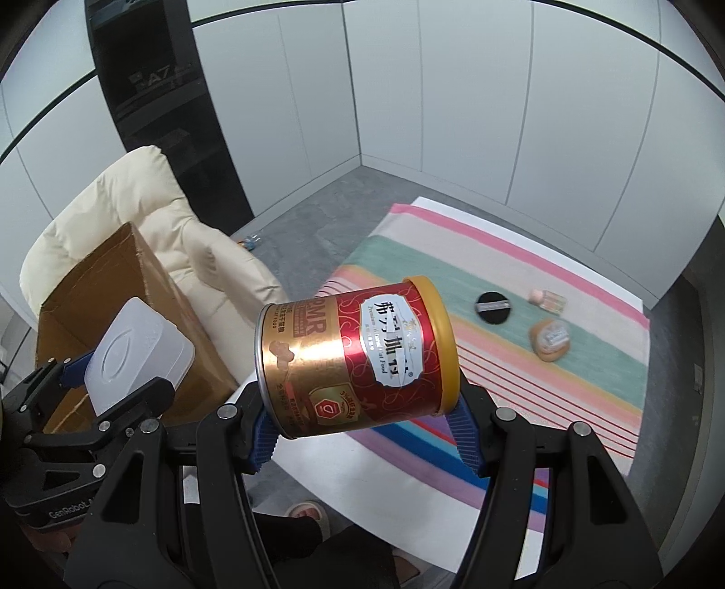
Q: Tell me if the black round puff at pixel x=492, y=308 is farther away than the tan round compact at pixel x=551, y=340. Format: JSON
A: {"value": true}
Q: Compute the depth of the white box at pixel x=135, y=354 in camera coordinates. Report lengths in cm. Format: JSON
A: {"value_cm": 11.1}
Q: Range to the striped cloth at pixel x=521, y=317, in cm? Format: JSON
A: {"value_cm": 36.8}
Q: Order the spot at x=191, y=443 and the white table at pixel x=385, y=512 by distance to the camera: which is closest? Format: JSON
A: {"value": "spot at x=191, y=443"}
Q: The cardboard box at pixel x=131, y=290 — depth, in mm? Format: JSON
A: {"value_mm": 407}
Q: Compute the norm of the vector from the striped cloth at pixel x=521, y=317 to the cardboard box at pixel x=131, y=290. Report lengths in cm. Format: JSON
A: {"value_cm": 69.4}
